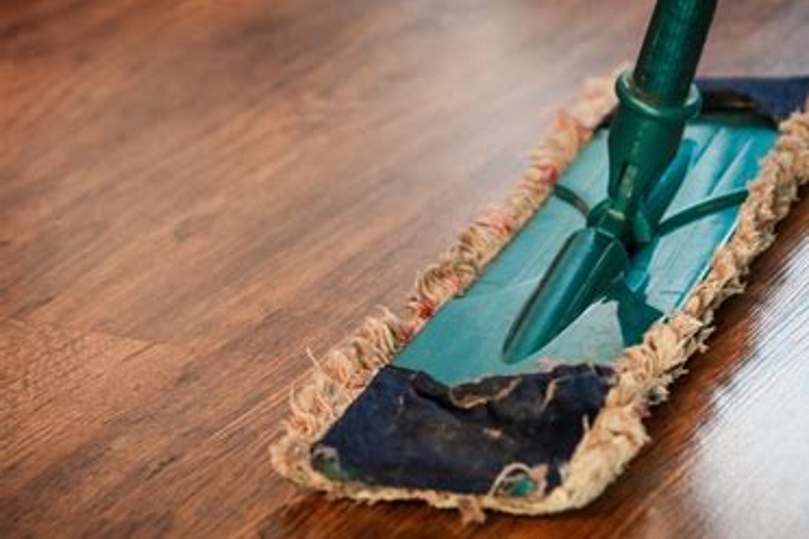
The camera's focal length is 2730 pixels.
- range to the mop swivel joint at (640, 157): 150 centimeters
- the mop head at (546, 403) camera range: 135 centimeters
